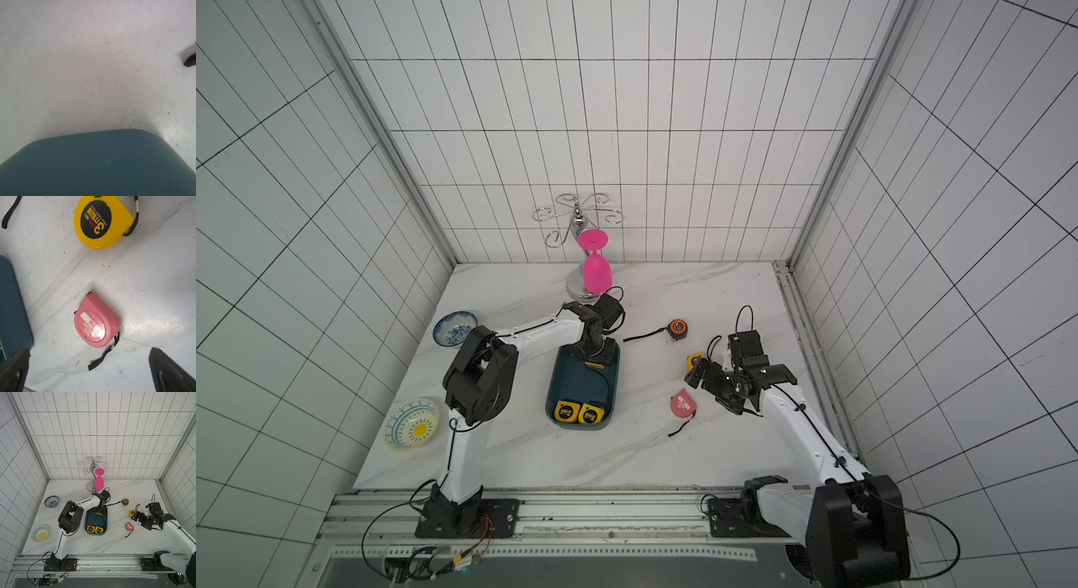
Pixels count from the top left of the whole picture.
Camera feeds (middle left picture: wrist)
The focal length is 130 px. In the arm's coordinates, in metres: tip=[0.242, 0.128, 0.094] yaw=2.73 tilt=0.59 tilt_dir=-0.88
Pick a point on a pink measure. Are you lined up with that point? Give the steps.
Pink measure: pixel (96, 320)
Where the gripper would land: (122, 312)
Offset right in the picture ≈ -0.027 m
Offset up in the picture ≈ -0.010 m
Picture right, in the arm's axes = (cos(yaw), sin(yaw)) = (cos(2.73), sin(2.73)) = (-0.916, 0.400)
Picture up, in the arm's axes = (-sin(yaw), cos(yaw)) = (-0.400, -0.916)
Move = offset right × picture right + offset up × picture up = -0.027 × (-0.916, 0.400) + (-0.010) × (-0.400, -0.916) = (0.029, -0.002) m
New position = tip + move = (0.242, 0.128) + (0.029, -0.002) = (0.271, 0.126) m
Length of the move = √(0.029² + (-0.002)²) = 0.029 m
Lined up (within 0.02 m)? 0.029 ≥ 0.02, so no
